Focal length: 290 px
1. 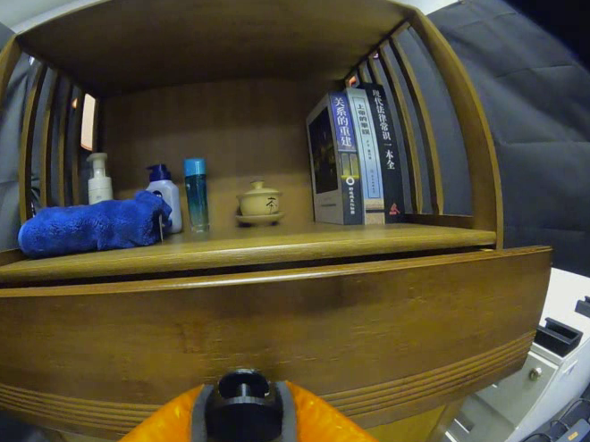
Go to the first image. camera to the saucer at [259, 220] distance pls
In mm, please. I'd say 504 mm.
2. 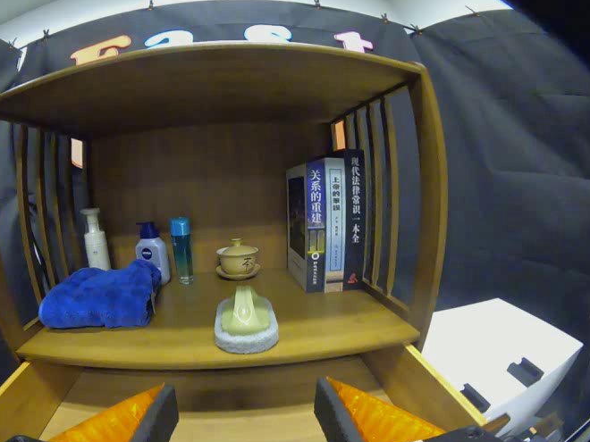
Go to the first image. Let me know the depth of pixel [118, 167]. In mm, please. 528 mm, roughly.
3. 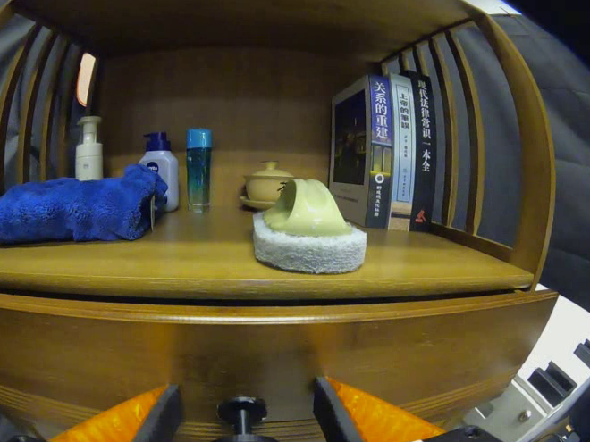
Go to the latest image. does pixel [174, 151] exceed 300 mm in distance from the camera yep
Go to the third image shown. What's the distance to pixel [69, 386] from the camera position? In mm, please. The depth is 101 mm.
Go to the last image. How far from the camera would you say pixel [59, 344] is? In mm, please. Pixel [59, 344] sits about 100 mm away.
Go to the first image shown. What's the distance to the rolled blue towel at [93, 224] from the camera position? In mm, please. Maybe 257 mm.
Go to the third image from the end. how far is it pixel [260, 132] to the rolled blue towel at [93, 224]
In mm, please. It's about 422 mm.
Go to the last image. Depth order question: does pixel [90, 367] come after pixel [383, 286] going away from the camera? nope
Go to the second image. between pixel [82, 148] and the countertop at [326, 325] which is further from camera Pixel [82, 148] lies farther out.
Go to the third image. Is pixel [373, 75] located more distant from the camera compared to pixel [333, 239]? yep
